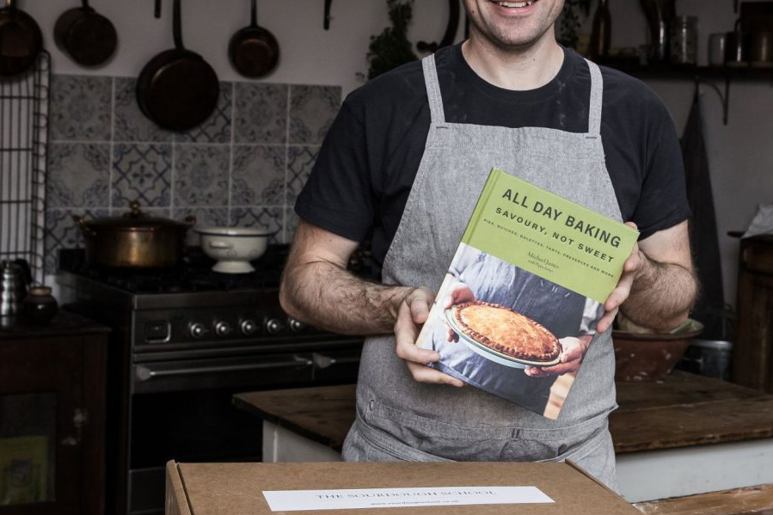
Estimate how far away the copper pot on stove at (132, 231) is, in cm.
439.1
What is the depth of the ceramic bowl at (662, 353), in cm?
329.3
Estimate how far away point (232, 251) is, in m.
4.516
